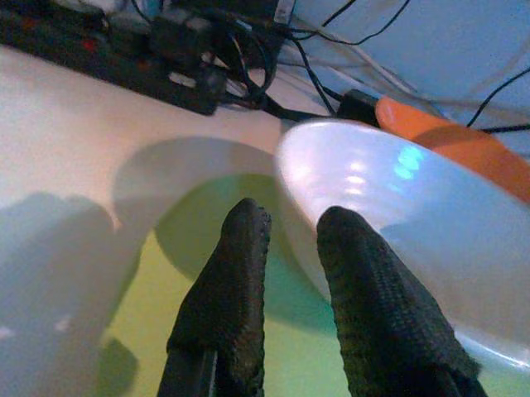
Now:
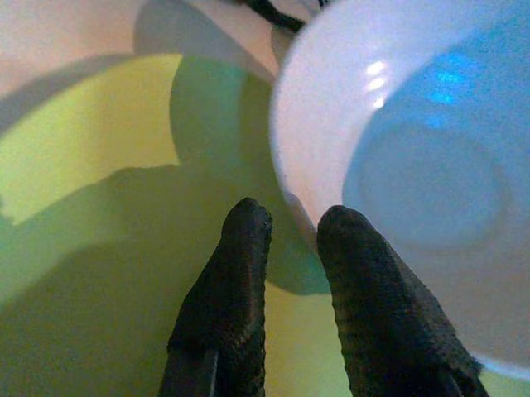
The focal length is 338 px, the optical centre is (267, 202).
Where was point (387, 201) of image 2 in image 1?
hidden
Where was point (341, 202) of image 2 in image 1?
hidden
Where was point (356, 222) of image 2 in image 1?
on the gripper
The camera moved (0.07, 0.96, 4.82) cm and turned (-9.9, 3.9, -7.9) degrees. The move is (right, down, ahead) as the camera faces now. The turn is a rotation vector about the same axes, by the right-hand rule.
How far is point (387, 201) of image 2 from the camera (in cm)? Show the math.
In image 1: hidden, so can't triangulate
Depth ≈ 14.2 cm
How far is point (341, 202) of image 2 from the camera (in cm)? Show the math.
In image 1: hidden, so can't triangulate
Depth ≈ 13.3 cm
